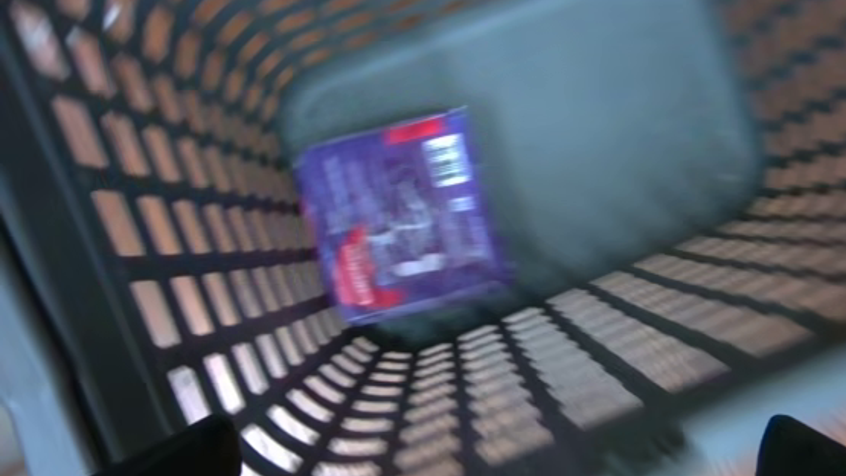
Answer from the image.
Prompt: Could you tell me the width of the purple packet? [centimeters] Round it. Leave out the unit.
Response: 11

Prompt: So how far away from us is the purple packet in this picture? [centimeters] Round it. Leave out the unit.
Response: 33

